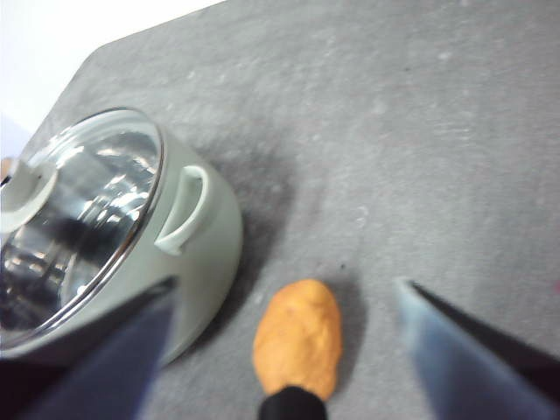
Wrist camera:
Operator: The potato @ (299, 338) is the target. How far do I shift sideways and vertically to align?
Robot: right: 9 mm and down: 115 mm
Operator: Determine whether the pot @ (209, 246) is within 500 mm of the end-effector fingertips.
Robot: yep
Operator: Along the approach direction, how far must the gripper still advance to reach the potato @ (299, 338)?
Robot: ~113 mm
